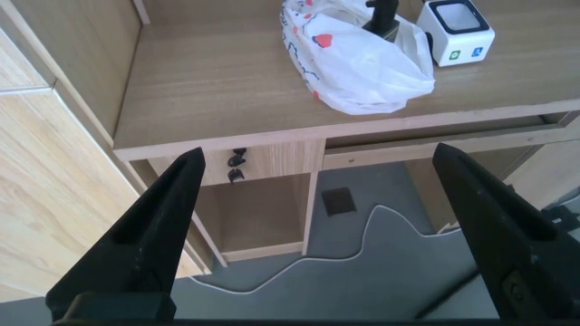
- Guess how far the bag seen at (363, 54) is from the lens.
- 40.4 centimeters
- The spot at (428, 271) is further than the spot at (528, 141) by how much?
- 39.5 centimeters
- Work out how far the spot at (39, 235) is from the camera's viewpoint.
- 58.4 centimeters
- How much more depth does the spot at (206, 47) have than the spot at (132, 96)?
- 7.7 centimeters
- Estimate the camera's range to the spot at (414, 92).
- 43.5 centimeters
